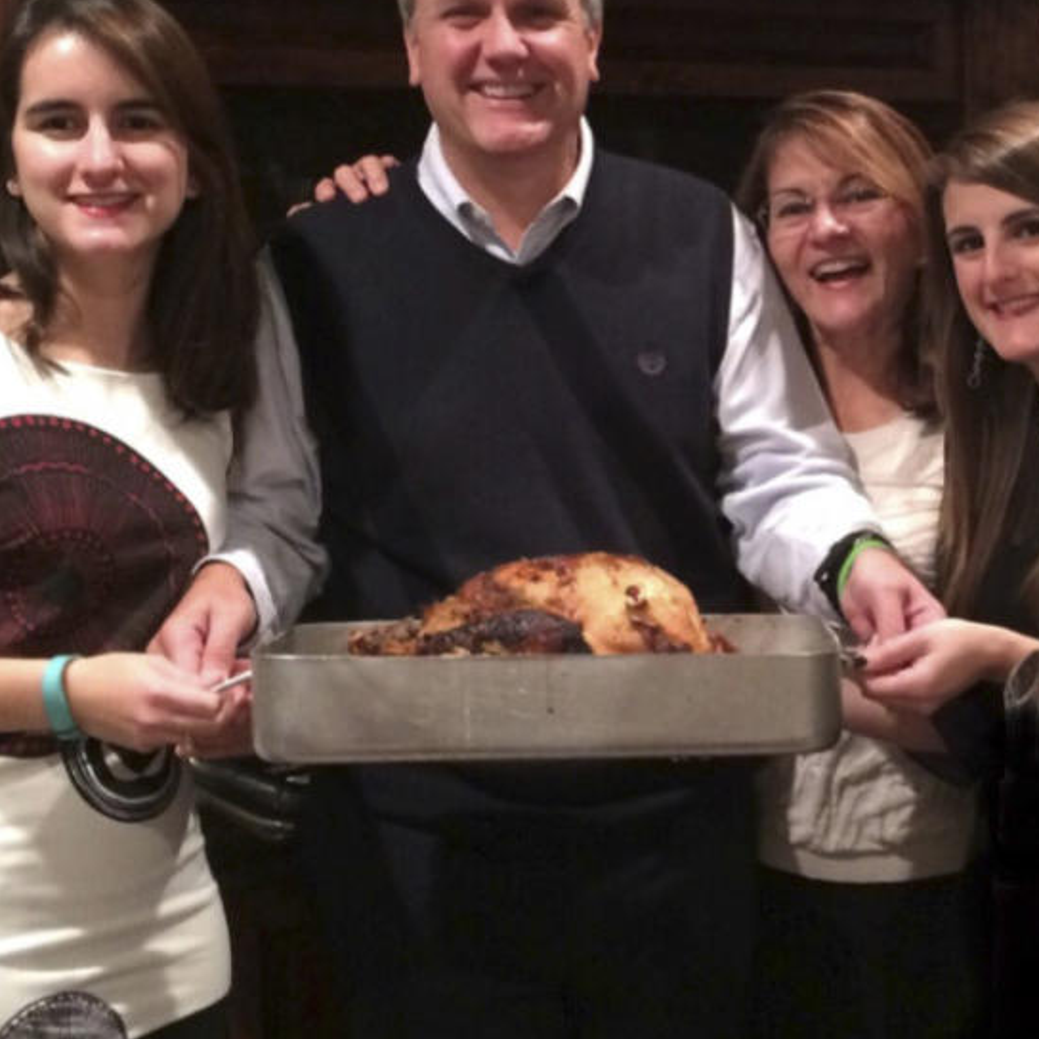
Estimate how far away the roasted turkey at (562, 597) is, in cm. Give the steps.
Opposite edges: (349, 640), (724, 642)
Actual span ≈ 30.9 cm
Apparent span = sqrt((724 - 349)^2 + (642 - 640)^2) = 375 px
Focal length ≈ 1840 px
Distance from the camera = focal length * actual span / apparent span = 1840 * 30.9 / 375 = 151.6 cm
